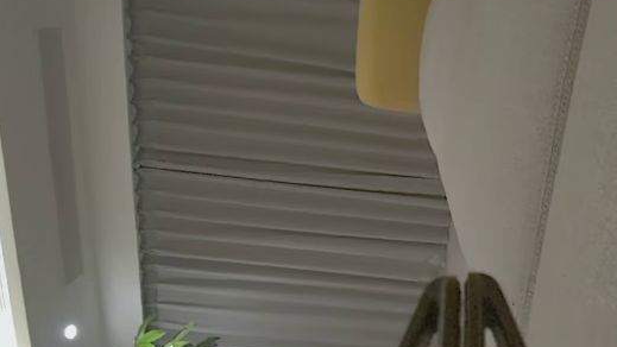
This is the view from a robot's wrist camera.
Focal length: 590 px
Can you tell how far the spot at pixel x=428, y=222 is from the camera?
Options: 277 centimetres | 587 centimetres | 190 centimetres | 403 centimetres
403 centimetres
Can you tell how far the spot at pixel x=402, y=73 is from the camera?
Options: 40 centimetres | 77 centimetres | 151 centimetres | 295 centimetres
295 centimetres
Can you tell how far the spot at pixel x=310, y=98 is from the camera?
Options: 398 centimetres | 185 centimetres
398 centimetres
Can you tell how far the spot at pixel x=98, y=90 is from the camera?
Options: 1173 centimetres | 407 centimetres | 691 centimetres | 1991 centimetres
407 centimetres
